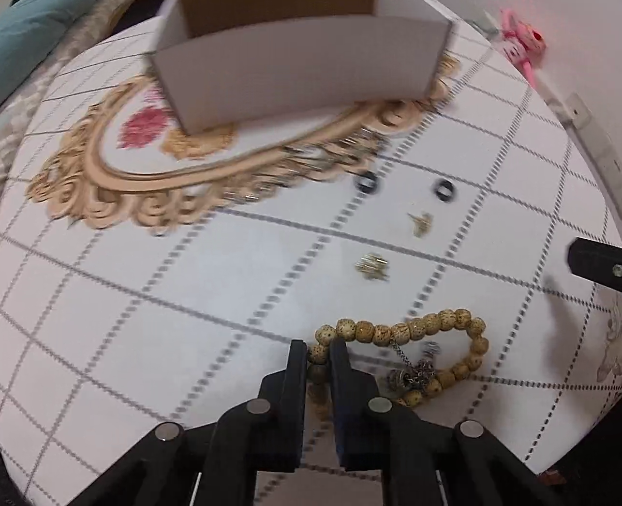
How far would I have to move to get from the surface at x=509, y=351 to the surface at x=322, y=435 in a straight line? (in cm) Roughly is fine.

11 centimetres

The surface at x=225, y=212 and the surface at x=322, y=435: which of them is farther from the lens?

The surface at x=225, y=212

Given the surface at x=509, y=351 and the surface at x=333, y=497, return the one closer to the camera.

The surface at x=333, y=497

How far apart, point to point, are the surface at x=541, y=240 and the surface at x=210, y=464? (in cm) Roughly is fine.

21 centimetres

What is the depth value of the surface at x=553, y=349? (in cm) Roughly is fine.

13 centimetres

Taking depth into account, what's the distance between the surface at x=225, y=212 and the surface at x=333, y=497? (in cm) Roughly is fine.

16 centimetres

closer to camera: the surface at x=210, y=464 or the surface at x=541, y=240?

The surface at x=210, y=464

